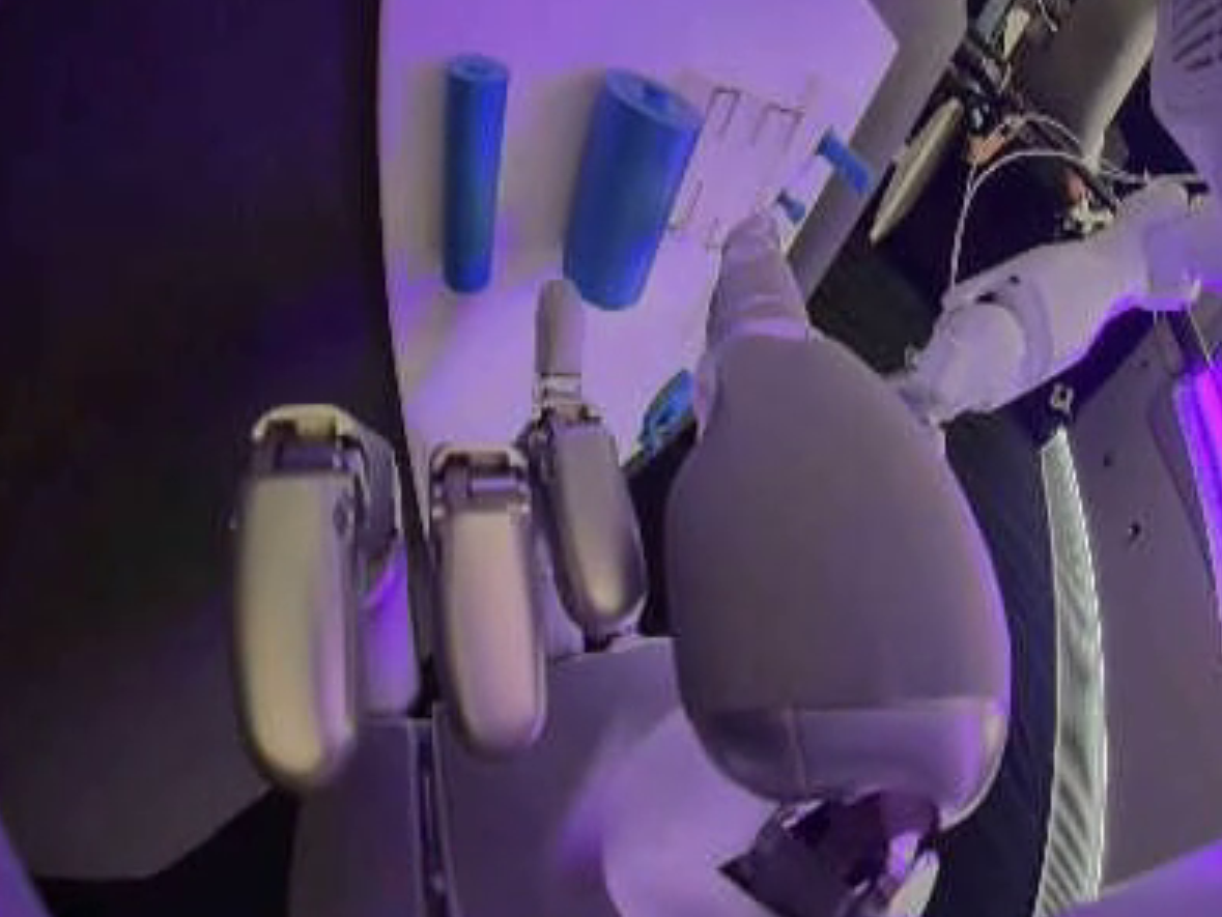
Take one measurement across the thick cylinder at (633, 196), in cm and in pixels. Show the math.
Physical span ≈ 3.0 cm
Opposite edges: (577, 178), (671, 209)
Apparent span = √((671 - 577)² + (209 - 178)²) = 99 px
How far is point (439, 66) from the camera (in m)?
0.077
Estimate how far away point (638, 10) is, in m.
0.103
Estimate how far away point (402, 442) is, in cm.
14.8
